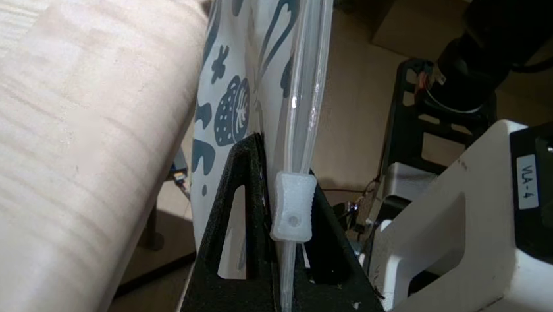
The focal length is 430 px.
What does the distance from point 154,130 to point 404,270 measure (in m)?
0.29

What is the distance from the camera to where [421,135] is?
61.6cm

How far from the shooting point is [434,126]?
632 millimetres

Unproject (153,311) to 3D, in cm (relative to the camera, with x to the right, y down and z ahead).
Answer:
(-27.5, 34.5, 91.9)

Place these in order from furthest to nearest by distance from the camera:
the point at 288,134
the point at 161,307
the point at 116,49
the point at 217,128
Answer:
the point at 161,307, the point at 116,49, the point at 217,128, the point at 288,134

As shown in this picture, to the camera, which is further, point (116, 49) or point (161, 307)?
point (161, 307)

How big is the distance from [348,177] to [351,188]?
1.49 inches

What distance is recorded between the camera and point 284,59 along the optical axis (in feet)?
0.38

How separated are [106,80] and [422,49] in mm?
1478

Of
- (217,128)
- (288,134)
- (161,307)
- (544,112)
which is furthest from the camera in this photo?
(544,112)

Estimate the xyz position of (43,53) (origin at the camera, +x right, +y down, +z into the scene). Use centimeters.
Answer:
(-17.2, -7.6, 29.8)

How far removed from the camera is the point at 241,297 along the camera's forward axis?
0.08m

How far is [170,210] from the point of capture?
1.05 meters

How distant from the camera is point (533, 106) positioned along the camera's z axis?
168.3 centimetres

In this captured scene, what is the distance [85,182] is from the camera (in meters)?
0.26

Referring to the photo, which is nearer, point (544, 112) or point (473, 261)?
point (473, 261)

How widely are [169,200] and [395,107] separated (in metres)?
0.63

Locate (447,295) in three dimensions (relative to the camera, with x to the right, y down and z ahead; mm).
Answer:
(119, 98, 312)

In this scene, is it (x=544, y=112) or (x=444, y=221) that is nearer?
(x=444, y=221)

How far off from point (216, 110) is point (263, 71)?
0.217 feet

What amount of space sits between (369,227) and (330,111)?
89.5cm

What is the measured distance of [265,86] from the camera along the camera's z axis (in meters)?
0.12

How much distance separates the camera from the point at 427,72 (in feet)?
2.16
